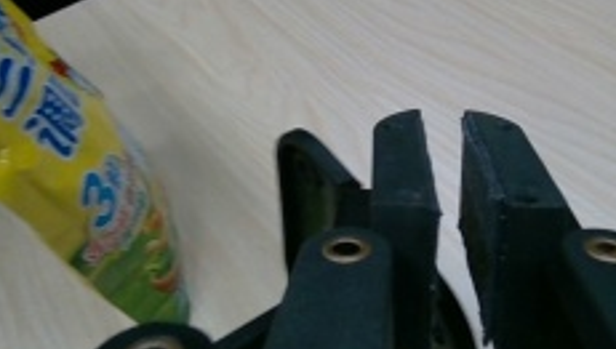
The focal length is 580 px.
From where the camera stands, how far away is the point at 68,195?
213 mm

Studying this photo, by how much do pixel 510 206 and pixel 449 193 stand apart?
238mm

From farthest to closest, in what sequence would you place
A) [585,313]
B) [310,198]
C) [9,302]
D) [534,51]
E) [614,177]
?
[534,51] → [9,302] → [614,177] → [310,198] → [585,313]

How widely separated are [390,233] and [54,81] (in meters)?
0.181

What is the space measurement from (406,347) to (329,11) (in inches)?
14.72

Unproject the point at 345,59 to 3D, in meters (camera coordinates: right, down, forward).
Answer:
(0.026, -0.078, 0.389)

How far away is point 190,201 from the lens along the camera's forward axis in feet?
1.110

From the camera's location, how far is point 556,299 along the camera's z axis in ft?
0.236

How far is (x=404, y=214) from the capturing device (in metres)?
0.078

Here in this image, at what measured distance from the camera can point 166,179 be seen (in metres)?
0.352

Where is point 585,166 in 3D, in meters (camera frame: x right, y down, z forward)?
(0.151, -0.004, 0.300)

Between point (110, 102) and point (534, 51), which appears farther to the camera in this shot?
point (110, 102)

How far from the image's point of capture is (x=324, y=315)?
0.204ft

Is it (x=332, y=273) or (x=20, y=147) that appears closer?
(x=332, y=273)

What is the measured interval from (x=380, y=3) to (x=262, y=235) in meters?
0.207

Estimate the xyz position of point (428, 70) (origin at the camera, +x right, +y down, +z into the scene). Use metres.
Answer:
(0.079, -0.068, 0.369)

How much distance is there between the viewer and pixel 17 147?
0.195m

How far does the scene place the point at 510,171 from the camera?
0.082 metres

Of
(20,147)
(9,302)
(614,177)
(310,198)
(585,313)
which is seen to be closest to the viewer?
(585,313)

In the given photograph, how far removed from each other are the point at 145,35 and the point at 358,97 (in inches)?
7.14

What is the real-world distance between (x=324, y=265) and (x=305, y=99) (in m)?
0.307

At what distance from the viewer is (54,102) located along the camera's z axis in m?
0.214
